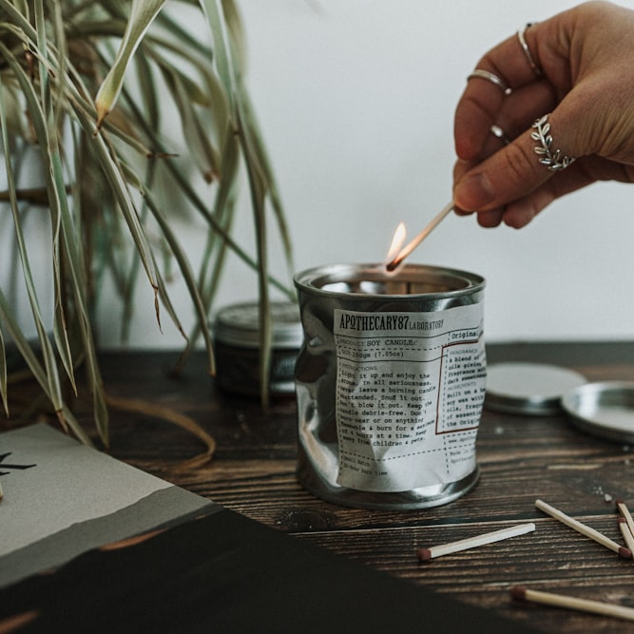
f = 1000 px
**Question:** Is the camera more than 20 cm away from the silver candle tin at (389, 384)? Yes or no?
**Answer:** Yes.

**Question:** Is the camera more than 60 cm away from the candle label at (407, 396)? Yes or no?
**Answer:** No.

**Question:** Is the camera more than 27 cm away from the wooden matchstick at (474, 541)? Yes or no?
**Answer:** Yes.

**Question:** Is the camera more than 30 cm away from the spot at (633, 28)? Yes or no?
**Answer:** Yes.

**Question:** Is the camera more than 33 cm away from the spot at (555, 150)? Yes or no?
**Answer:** Yes.

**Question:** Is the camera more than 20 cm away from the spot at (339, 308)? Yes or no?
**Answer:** Yes.

